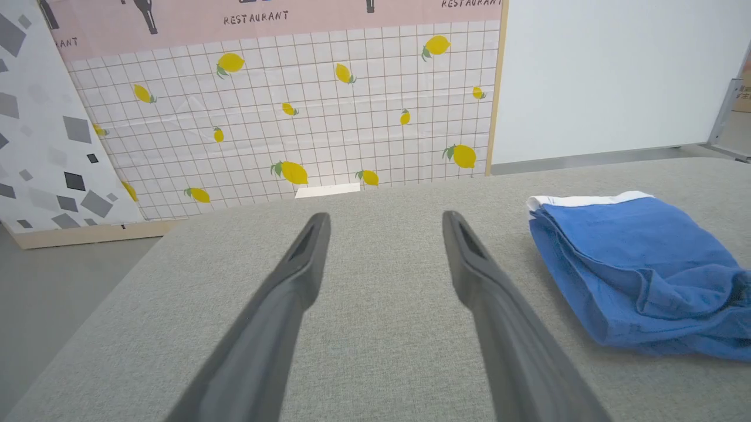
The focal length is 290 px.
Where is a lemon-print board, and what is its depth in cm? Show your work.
Position in the image: (267, 110)
Endpoints: (92, 120), (496, 64)
Size in the image = √((496 - 92)² + (120 - 64)²) = 408 px
True size ≈ 123.6 cm
Depth = focal length × true size / size in the image = 290 × 123.6 / 408 = 87.9 cm
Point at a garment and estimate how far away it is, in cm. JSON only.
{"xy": [653, 283], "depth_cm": 19.5}
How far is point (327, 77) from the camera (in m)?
0.83
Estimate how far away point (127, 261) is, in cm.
95.2
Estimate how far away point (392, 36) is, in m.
0.80
